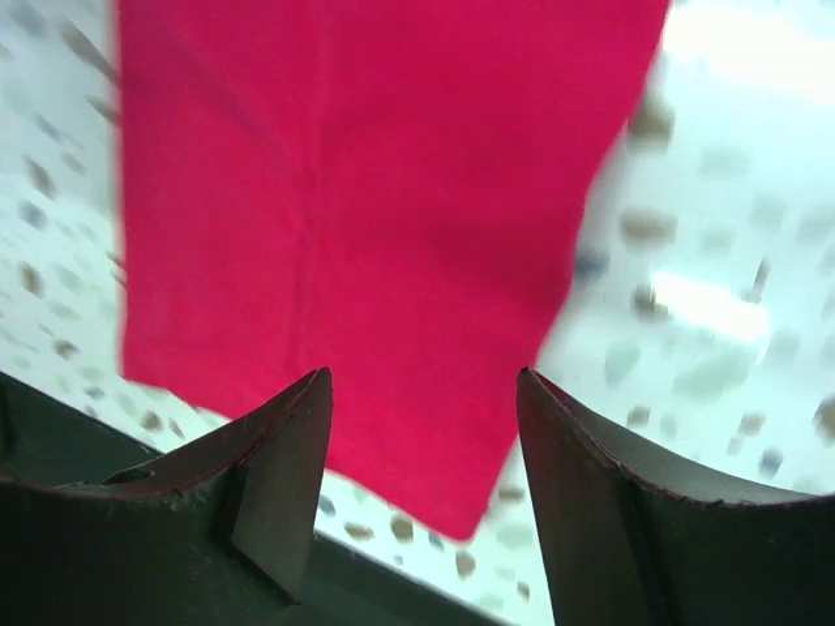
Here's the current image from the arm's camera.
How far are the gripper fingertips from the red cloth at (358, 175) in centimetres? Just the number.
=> 10.7
